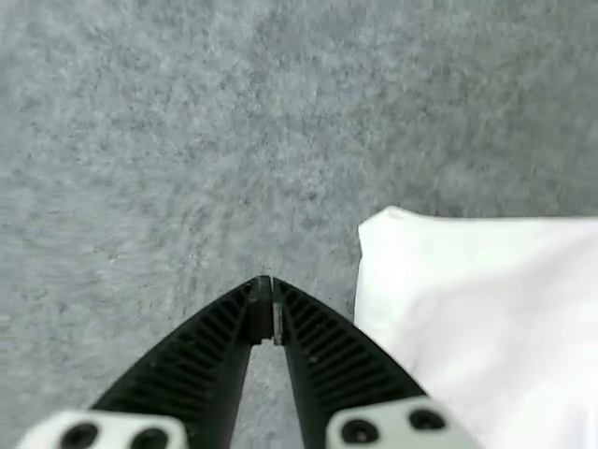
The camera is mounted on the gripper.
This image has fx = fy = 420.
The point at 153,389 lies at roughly 0.085 m from the camera.
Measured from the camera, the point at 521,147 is 0.216 m away.
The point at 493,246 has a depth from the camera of 0.222 m.
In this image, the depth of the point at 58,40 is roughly 0.203 m.
